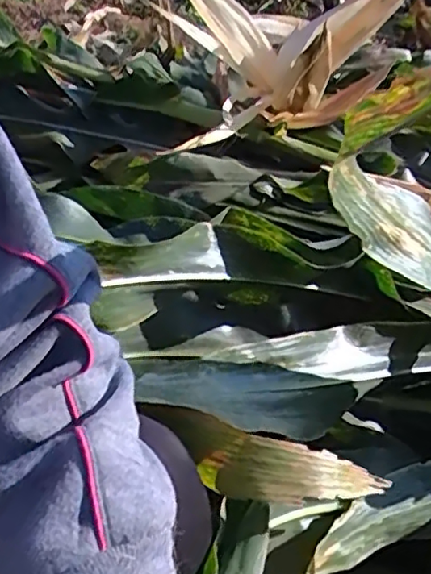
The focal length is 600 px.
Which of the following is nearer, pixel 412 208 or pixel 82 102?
pixel 412 208

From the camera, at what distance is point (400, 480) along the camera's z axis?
0.554 meters

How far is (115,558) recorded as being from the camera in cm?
24.4

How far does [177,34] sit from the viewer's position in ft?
6.921

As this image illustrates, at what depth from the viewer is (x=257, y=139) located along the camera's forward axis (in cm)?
92.6

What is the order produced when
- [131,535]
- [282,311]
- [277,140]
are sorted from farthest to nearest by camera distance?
[277,140]
[282,311]
[131,535]

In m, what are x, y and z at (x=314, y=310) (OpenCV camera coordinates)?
(0.100, 0.024, 0.612)

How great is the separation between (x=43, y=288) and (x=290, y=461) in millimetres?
222

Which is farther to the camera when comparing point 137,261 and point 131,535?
point 137,261

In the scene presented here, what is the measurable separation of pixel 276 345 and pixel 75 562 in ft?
0.967

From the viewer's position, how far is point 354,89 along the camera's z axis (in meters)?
0.919

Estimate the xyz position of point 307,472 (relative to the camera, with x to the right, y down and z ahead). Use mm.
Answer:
(59, 120, 401)

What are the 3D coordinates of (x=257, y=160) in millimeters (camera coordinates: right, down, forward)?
(64, -195, 917)

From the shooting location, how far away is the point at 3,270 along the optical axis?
24.8cm

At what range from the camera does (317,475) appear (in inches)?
15.94

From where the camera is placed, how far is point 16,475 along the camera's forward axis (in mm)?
254

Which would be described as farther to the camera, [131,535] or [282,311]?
[282,311]

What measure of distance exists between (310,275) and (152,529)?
37.5 cm

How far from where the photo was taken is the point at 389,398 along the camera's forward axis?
64.2 cm

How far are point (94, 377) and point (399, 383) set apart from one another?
423mm

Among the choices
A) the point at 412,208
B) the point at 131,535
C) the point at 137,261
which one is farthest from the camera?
the point at 137,261

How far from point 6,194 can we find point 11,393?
87 millimetres
